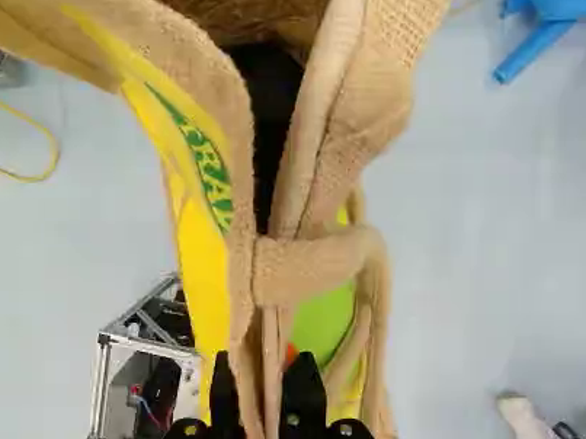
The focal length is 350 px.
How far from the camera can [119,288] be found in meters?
1.183

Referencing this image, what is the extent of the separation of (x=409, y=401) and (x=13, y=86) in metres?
1.746

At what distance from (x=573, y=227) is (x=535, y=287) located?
0.227 metres

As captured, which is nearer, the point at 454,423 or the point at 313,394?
the point at 313,394

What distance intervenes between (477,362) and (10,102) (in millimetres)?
1835

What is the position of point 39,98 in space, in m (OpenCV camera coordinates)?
(-0.804, -0.383, 1.112)

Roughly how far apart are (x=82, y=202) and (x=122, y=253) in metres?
0.214

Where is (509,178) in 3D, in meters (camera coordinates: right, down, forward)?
(0.698, -0.125, 1.215)

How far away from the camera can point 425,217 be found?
1213 millimetres

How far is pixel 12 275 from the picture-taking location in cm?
116.3

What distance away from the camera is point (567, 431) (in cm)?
127.3

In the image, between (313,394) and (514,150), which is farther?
(514,150)

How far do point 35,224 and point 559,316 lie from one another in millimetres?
1883

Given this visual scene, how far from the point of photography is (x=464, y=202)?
3.986ft

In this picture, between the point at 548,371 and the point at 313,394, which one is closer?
the point at 313,394

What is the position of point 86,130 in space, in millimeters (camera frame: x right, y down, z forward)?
(-667, -285, 1129)

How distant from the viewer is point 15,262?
45.66 inches

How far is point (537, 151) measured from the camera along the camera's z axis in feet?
3.975

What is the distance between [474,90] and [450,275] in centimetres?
58.3

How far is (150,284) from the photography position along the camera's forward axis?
1.185m

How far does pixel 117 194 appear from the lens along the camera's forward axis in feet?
3.788
